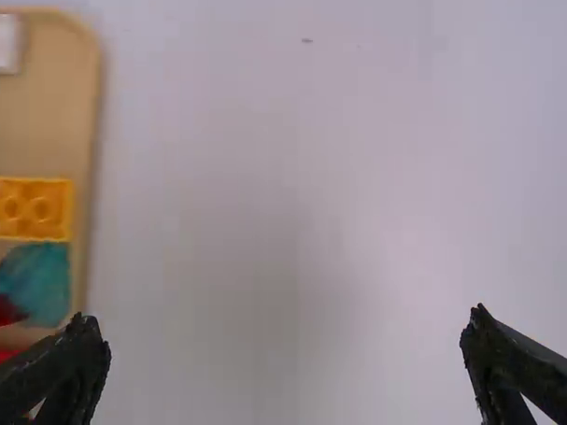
**How far must the arm move sideways so the gripper is aligned with the yellow block at 21,209?
[A] right by 0.130 m [B] left by 0.130 m**
B

**Tell me how much farther the gripper must advance to line up with the yellow block at 21,209.
[A] 0.044 m [B] 0.094 m [C] 0.010 m [D] 0.021 m**
B

